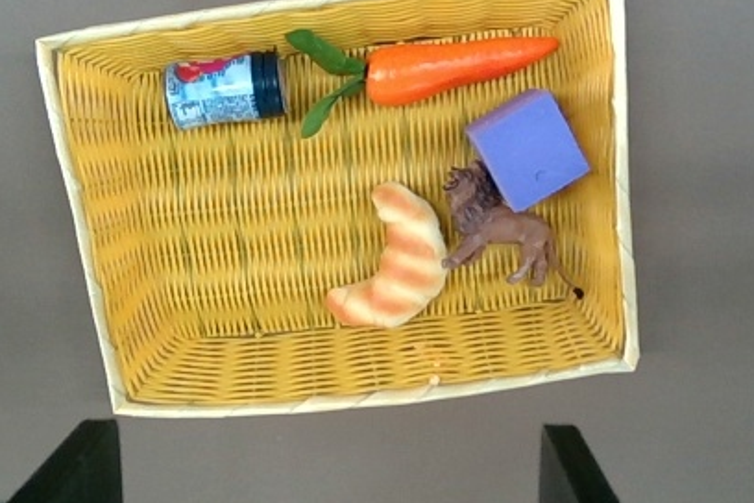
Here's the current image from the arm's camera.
Q: Compute the distance between the fingertips and the croissant. (in millimeters) Digits only.
A: 362
Q: How much more forward travel do the fingers need to be level with the yellow basket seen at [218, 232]? (in millimeters) Digits only.
A: 393
Q: What's the left-right separation from the fingertips to the yellow basket? (in millimeters) Digits only. Use signs: + is right.
A: -115
